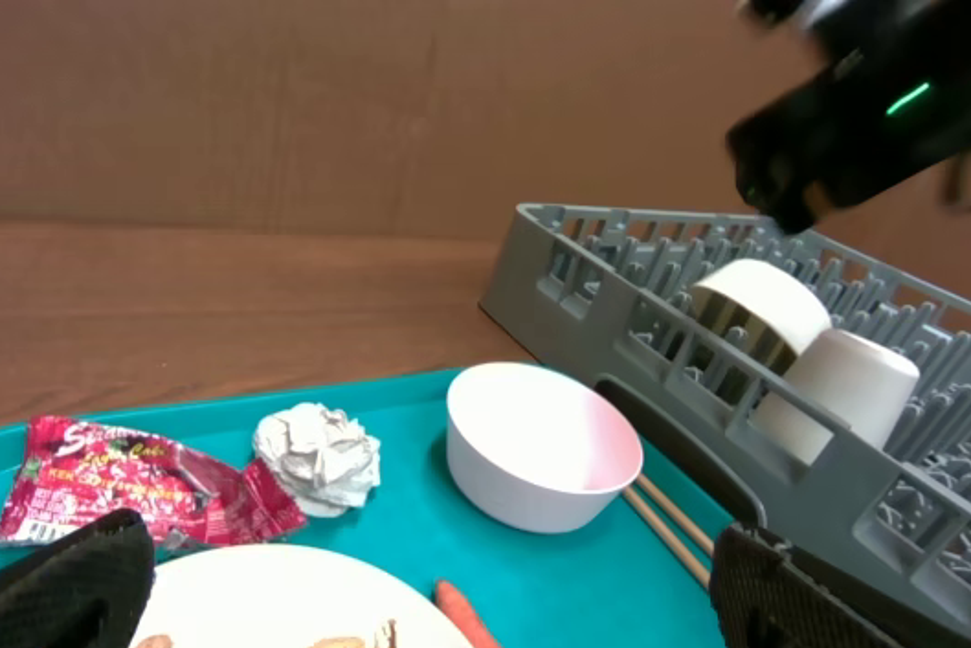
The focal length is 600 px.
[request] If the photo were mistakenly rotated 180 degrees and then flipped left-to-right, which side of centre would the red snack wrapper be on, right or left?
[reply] left
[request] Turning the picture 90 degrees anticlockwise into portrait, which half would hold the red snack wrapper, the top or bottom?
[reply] bottom
